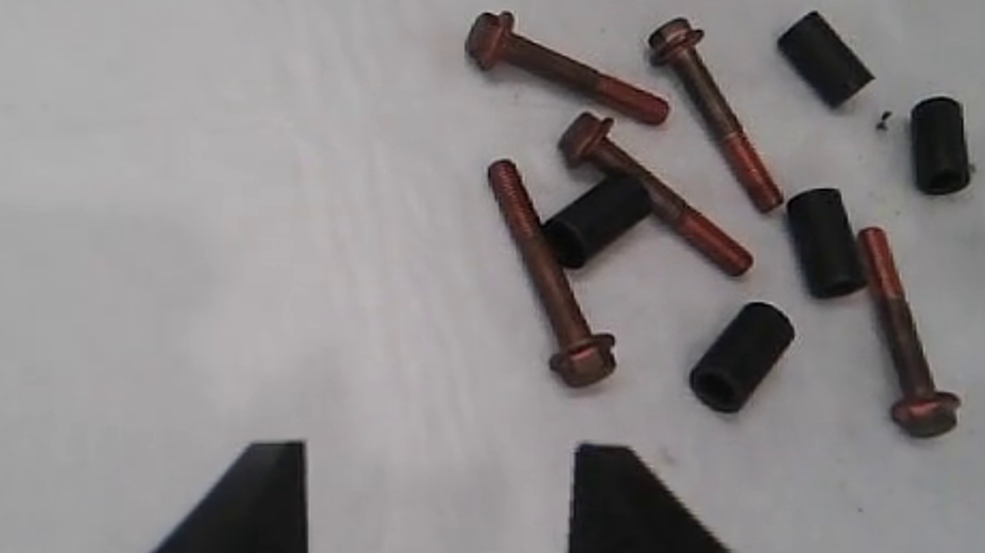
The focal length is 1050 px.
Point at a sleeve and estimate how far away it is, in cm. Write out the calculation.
Pixel: (938, 142)
Edge pixels: (930, 100), (947, 193)
Size in the image = sqrt((947 - 930)^2 + (193 - 100)^2) = 95 px
Real size ≈ 3.6 cm
Depth = focal length * real size / size in the image = 1050 * 3.6 / 95 = 39.8 cm
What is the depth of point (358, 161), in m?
0.34
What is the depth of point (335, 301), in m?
0.31
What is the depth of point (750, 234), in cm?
37.6
